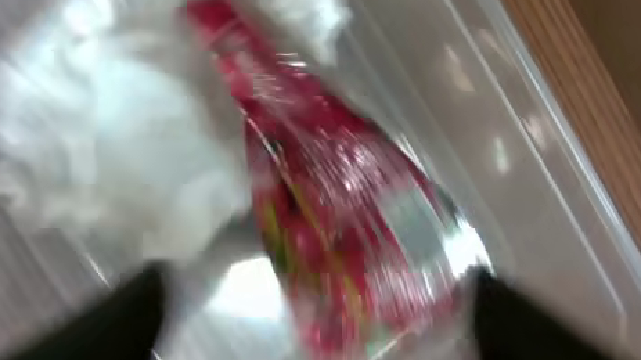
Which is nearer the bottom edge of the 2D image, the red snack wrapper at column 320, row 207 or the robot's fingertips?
the robot's fingertips

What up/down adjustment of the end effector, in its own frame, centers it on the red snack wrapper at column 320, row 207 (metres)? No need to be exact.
0.03 m down

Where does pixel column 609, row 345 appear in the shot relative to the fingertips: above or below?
below

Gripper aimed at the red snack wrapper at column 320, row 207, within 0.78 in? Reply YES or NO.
NO

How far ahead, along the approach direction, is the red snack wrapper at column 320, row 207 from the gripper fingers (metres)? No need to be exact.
0.07 m

